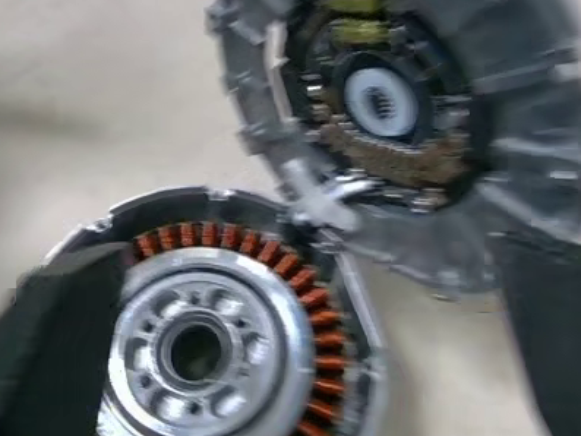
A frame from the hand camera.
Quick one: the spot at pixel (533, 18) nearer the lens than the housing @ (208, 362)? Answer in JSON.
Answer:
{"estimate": true}
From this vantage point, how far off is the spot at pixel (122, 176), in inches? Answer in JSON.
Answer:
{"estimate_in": 7.8}
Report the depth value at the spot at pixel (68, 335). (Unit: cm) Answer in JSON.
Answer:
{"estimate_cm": 7.5}
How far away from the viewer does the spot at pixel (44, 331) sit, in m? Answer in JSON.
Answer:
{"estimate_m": 0.068}
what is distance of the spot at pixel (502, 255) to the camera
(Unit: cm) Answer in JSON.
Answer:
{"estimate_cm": 11.0}
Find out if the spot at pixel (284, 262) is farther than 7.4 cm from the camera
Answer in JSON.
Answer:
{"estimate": true}
